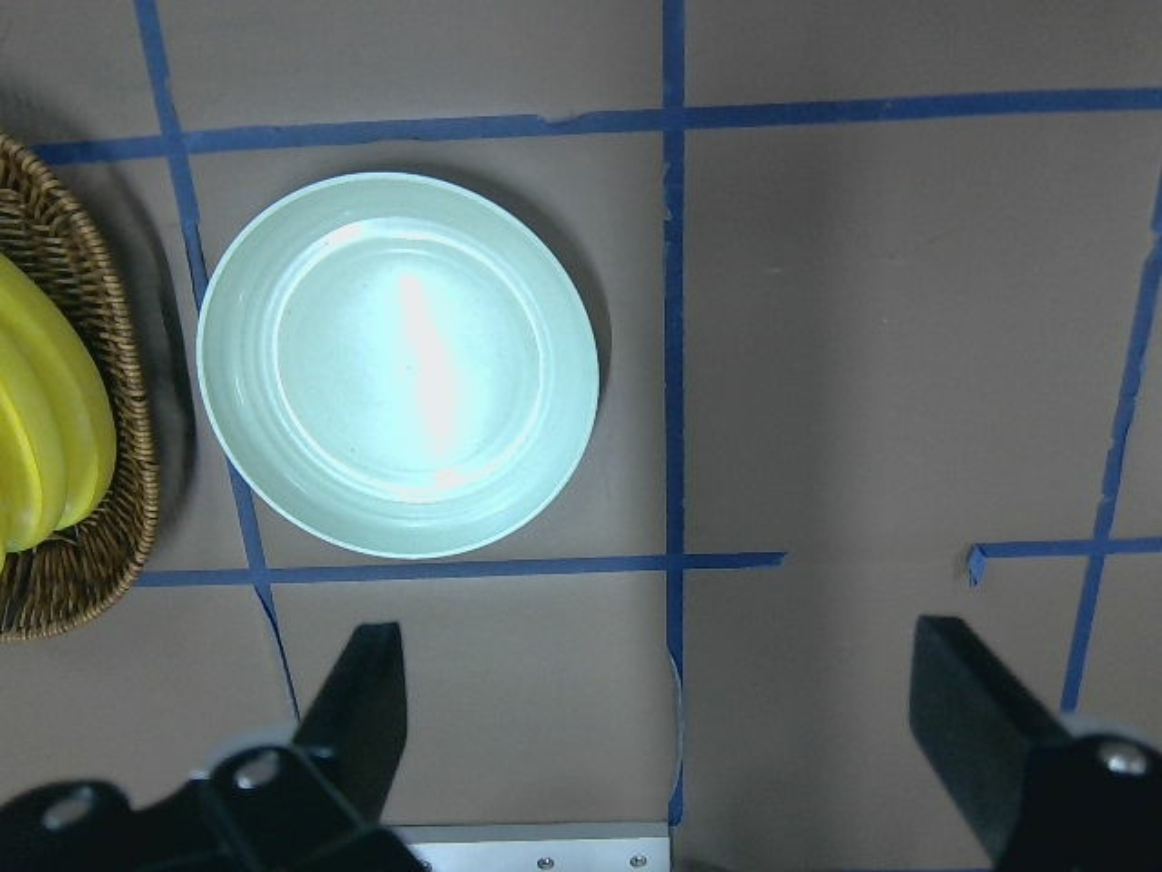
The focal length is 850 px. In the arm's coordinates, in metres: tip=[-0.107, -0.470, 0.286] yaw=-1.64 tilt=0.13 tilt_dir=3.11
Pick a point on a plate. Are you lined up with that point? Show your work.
Plate: at (396, 355)
Spot straight below the gripper: (625, 321)
Gap right in the picture ~ -0.117 m
Gap up in the picture ~ -0.013 m
Picture right, in the arm's axes = (cos(yaw), sin(yaw)) = (cos(-1.64), sin(-1.64)) = (-0.069, -0.998)
Picture up, in the arm's axes = (-sin(yaw), cos(yaw)) = (0.998, -0.069)
Move = gap right * picture right + gap up * picture up = -0.117 * (-0.069, -0.998) + (-0.013) * (0.998, -0.069) = (-0.005, 0.118) m
New position = tip + move = (-0.107, -0.470) + (-0.005, 0.118) = (-0.112, -0.352) m
Length of the move = sqrt((-0.005)**2 + 0.118**2) = 0.118 m
Lined up (within 0.02 m)? 0.118 >= 0.02, so no
